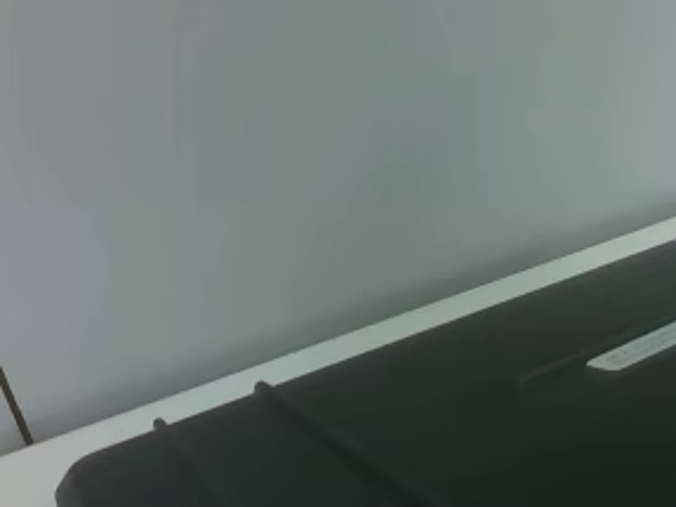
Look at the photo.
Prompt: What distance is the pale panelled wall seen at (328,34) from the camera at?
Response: about 454 mm

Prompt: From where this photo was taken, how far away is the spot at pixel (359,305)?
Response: about 553 mm

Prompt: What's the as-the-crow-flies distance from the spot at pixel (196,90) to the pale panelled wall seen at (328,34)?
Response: about 45 mm

